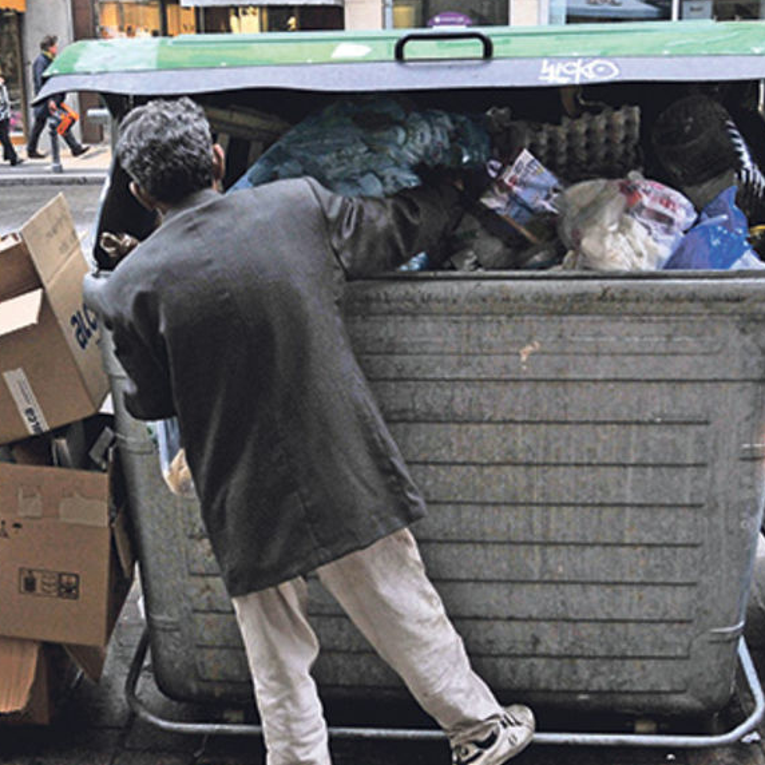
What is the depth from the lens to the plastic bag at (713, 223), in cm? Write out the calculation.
Edge pixels: (664, 265), (762, 265)
True size across the view: about 23.0 cm
Size in pixels = 762 - 664 = 98 px
Focal length: about 1240 px
Distance = focal length * true size / size in pixels = 1240 * 23.0 / 98 = 291.0 cm
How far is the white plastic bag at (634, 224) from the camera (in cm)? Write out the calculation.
Edge pixels: (557, 224), (693, 224)
True size across the view: about 32.2 cm
Size in pixels = 693 - 557 = 136 px
Distance = focal length * true size / size in pixels = 1240 * 32.2 / 136 = 293.6 cm
